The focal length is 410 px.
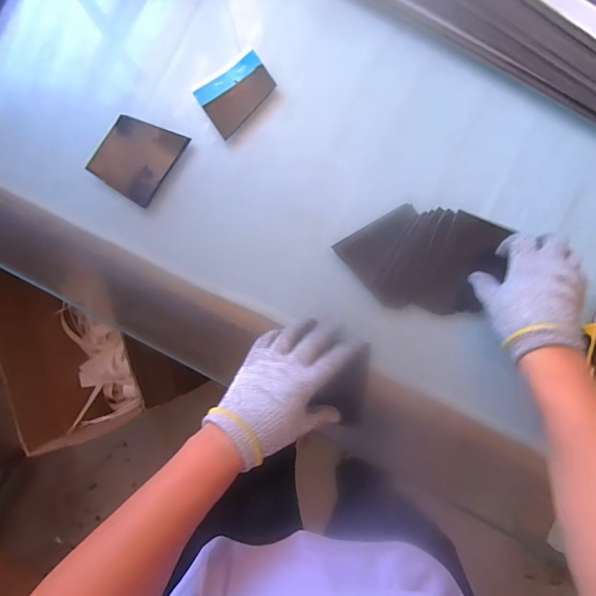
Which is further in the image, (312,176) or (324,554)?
(312,176)

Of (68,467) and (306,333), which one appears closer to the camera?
(306,333)

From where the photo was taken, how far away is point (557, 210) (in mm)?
475

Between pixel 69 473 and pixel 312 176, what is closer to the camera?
pixel 312 176

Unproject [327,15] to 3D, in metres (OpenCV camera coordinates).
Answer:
(0.038, -0.355, 0.519)

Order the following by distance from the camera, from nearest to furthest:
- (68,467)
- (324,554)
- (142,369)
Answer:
(324,554), (142,369), (68,467)

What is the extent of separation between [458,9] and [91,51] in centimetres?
46.5

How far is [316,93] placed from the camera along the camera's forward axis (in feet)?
1.687

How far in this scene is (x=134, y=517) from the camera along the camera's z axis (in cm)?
33.2

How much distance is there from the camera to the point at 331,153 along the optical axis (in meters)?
0.511

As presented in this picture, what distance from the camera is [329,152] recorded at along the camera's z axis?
511 millimetres

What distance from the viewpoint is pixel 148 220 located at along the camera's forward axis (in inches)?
20.18

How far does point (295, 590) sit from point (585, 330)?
1.278 feet

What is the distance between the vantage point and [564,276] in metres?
0.386

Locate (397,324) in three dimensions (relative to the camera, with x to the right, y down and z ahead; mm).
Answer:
(119, 32, 491)

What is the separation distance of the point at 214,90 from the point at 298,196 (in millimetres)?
167

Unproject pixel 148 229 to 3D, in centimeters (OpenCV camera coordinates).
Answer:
(-18.6, -8.5, 51.3)

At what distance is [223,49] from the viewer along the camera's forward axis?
0.532 m

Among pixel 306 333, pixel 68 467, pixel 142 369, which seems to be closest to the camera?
pixel 306 333

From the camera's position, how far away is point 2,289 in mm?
863

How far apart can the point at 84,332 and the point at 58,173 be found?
629mm

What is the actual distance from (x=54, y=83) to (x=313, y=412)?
0.530m

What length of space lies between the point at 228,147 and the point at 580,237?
16.74 inches
